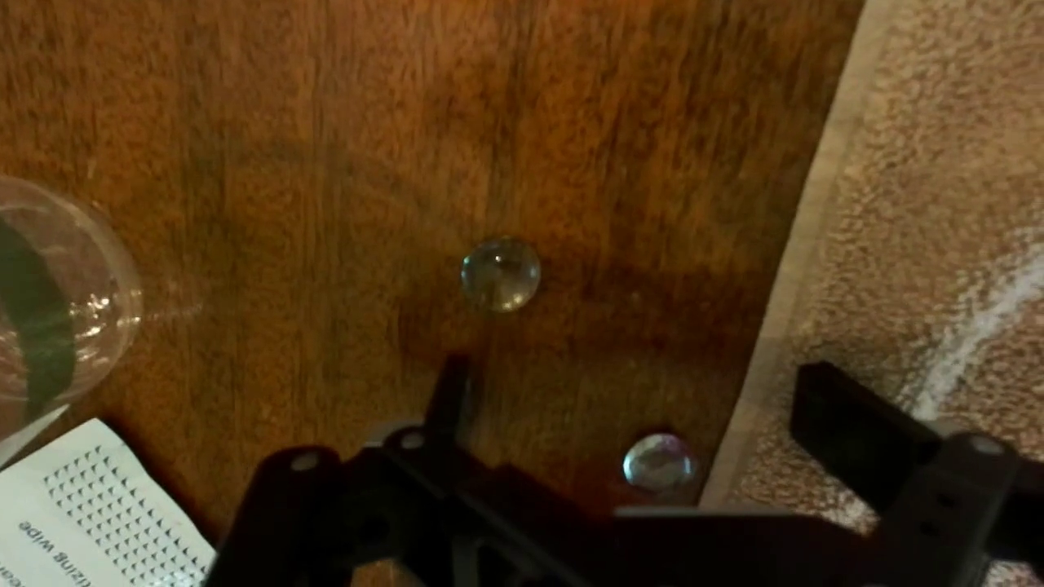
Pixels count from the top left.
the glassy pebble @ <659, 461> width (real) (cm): 1.9
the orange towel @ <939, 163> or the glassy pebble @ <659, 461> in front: orange towel
